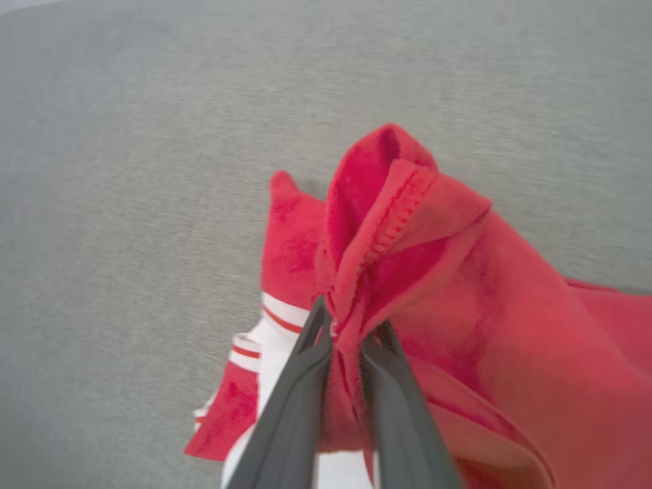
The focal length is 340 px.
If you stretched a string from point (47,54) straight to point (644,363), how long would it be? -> Approx. 595 mm
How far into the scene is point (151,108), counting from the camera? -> Approx. 287 mm
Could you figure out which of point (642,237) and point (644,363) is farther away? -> Point (642,237)
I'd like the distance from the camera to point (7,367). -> Approx. 255 mm
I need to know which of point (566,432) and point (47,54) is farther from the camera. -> Point (47,54)
